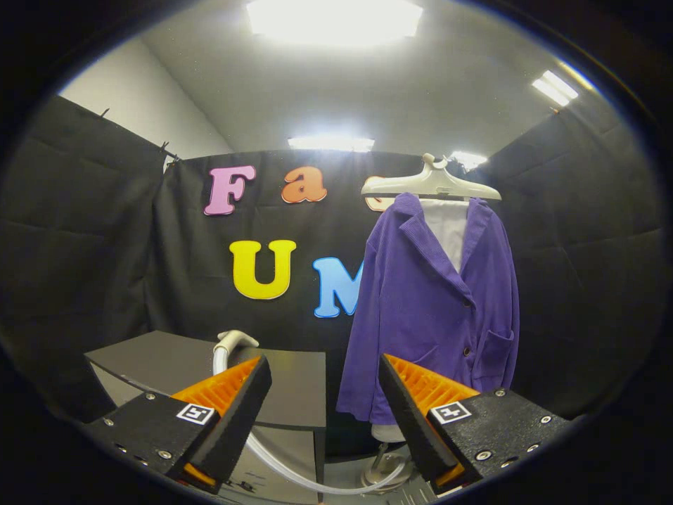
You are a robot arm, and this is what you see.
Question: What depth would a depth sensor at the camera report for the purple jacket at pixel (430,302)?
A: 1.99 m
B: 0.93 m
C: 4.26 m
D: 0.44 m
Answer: D

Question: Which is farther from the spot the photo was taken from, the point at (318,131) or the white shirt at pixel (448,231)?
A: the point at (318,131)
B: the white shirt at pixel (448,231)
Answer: A

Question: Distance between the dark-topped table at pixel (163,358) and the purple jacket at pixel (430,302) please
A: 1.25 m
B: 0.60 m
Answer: B

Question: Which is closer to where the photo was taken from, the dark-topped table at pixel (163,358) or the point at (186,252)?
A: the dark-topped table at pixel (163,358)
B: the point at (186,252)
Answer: A

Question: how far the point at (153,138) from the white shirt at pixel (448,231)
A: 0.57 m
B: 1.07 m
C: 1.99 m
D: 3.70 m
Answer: C

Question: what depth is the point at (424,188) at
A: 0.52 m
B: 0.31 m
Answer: A

